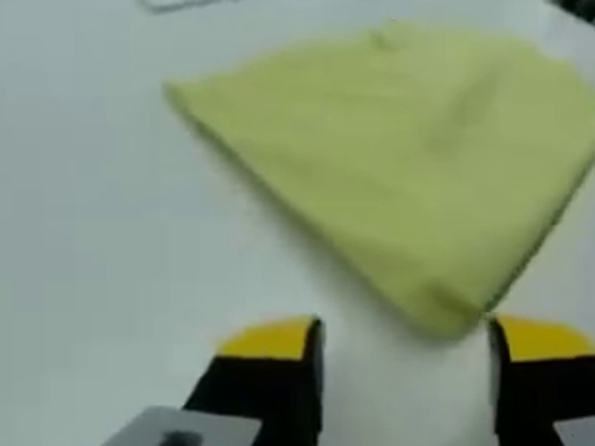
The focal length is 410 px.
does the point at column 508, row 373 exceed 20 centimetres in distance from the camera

nope

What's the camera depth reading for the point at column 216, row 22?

About 31 centimetres from the camera.

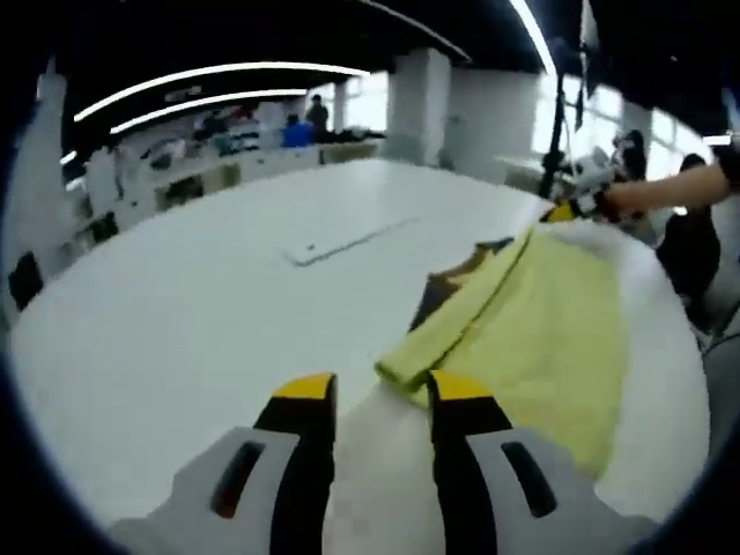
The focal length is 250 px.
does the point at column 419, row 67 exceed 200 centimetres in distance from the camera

yep

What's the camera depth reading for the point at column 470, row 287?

About 21 centimetres from the camera.

